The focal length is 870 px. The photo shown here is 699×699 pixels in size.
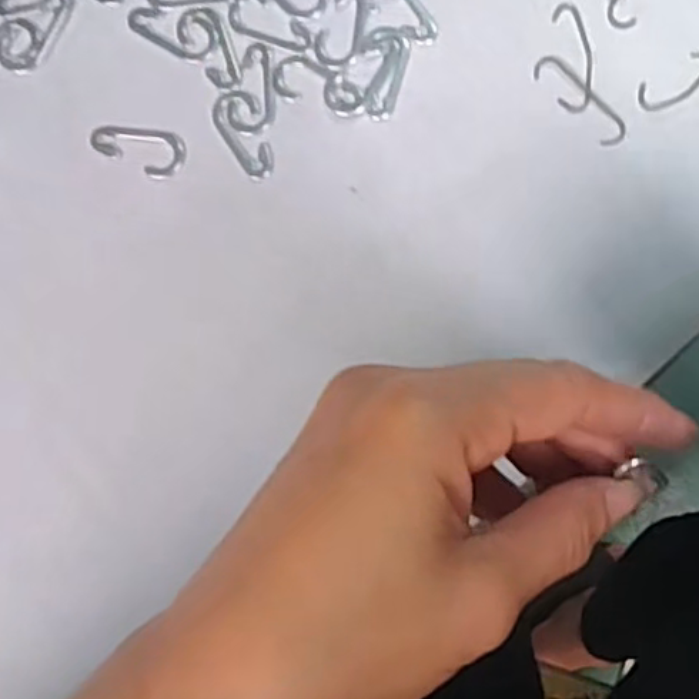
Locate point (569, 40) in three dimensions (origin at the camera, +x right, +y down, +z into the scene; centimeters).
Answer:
(8.9, -12.3, 33.5)

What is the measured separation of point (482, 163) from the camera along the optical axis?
33.8 cm

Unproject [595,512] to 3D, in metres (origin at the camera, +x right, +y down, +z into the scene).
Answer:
(0.061, 0.040, 0.206)

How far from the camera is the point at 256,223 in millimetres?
353

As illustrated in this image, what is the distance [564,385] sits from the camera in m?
0.196

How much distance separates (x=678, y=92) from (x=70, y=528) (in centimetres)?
29.2

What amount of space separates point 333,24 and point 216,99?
55 millimetres

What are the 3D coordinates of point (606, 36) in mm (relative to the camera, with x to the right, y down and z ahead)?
(104, -125, 333)

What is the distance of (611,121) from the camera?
0.330 m

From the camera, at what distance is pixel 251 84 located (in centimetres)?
35.7

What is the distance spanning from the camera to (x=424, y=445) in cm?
18.0

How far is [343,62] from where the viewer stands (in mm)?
351

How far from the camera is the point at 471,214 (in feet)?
1.104

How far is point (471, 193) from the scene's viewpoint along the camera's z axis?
0.337 m
